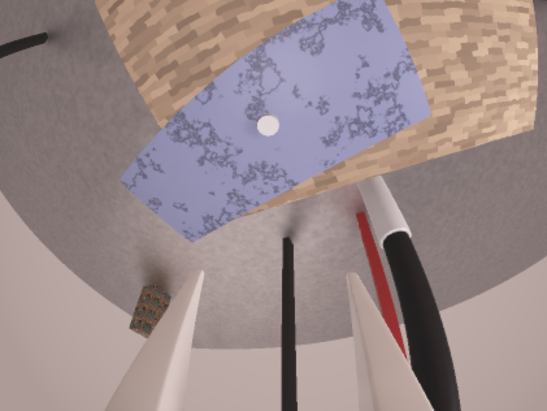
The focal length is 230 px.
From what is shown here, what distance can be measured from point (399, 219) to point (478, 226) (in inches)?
89.12

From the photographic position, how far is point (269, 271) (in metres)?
2.273

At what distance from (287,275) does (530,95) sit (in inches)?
65.40

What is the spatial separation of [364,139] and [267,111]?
18.3 cm

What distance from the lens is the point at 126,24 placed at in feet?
0.836

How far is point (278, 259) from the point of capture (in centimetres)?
213.5

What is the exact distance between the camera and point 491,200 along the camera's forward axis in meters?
1.536

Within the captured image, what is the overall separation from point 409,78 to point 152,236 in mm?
2294

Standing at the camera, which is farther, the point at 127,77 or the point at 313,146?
the point at 127,77

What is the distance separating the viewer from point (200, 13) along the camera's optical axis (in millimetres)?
258

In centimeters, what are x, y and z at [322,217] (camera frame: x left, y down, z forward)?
(-38.4, 9.7, 176.3)

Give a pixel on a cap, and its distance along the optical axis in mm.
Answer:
[268,124], 367 mm

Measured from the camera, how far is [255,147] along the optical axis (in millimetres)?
411

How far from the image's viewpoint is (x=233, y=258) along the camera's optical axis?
7.083ft

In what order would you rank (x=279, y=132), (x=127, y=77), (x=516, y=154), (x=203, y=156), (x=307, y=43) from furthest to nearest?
(x=516, y=154), (x=127, y=77), (x=203, y=156), (x=279, y=132), (x=307, y=43)

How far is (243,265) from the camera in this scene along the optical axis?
2235mm

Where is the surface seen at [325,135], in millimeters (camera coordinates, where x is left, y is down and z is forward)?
(-91, -124, 388)
